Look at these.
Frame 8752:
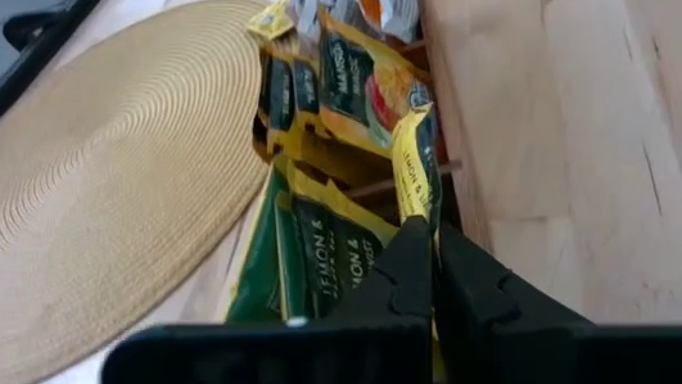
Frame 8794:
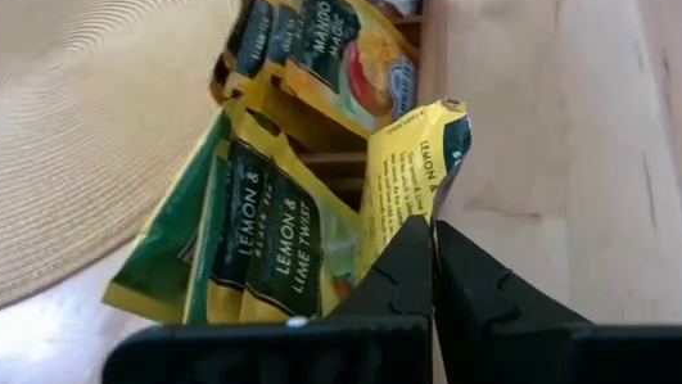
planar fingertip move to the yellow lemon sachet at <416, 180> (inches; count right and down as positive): (-0.2, -0.4)
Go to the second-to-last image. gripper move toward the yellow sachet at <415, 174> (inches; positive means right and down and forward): (-0.2, -0.5, +0.5)
